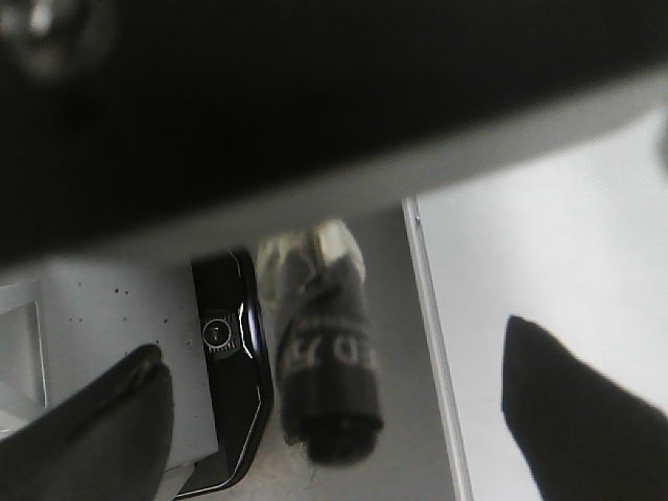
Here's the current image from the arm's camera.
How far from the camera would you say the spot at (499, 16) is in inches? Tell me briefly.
5.0 inches or so.
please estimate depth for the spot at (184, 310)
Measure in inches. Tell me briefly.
33.5 inches from the camera.
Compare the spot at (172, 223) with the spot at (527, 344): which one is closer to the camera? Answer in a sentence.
The spot at (527, 344) is closest.
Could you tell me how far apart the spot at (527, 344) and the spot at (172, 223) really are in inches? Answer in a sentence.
The distance is about 4.2 inches.
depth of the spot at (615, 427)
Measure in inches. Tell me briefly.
Somewhere near 3.0 inches.
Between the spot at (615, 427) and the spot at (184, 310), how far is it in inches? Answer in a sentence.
The distance is about 32.7 inches.
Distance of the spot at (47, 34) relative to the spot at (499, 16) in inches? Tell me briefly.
Just about 4.2 inches.
